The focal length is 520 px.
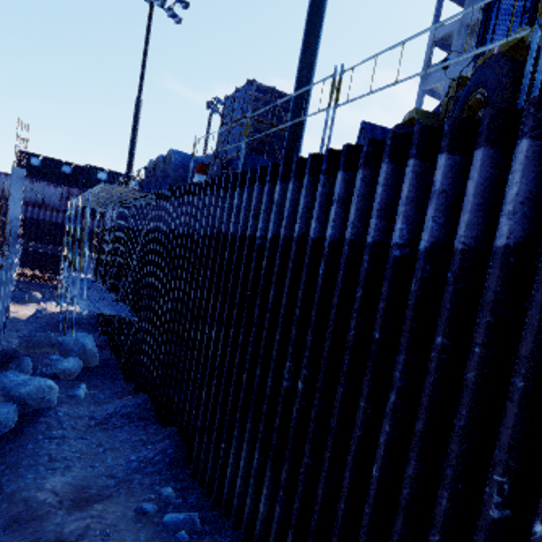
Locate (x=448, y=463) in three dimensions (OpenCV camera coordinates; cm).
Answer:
(157, 171, 425)

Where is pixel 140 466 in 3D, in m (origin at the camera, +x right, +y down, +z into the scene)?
(-2.77, 4.24, 11.07)

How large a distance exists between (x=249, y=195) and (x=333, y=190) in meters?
3.09

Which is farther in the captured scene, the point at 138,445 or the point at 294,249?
the point at 138,445

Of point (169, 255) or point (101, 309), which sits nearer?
point (169, 255)

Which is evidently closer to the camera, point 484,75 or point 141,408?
point 484,75

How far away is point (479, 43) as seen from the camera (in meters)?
10.6

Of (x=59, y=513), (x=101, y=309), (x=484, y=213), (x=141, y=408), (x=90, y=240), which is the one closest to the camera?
(x=484, y=213)

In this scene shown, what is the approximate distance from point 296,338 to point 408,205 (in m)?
2.72

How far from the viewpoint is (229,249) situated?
10.6 metres

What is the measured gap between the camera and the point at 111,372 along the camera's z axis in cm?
1953

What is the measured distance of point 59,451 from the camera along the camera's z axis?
11.9 metres

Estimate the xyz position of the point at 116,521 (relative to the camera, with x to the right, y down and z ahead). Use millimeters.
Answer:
(-2549, 4187, 8473)

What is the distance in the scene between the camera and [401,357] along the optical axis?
16.8 feet

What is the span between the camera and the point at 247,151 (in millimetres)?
13850

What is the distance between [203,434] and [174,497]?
1460mm

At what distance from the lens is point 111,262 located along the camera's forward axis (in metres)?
25.1

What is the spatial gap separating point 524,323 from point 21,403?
14.0 m

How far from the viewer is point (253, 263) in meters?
9.28

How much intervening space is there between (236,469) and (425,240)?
18.5ft

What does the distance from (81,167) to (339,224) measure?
195 ft

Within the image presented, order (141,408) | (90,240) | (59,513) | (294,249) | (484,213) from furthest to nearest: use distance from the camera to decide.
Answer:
1. (90,240)
2. (141,408)
3. (59,513)
4. (294,249)
5. (484,213)

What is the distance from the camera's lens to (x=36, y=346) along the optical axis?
20.2m
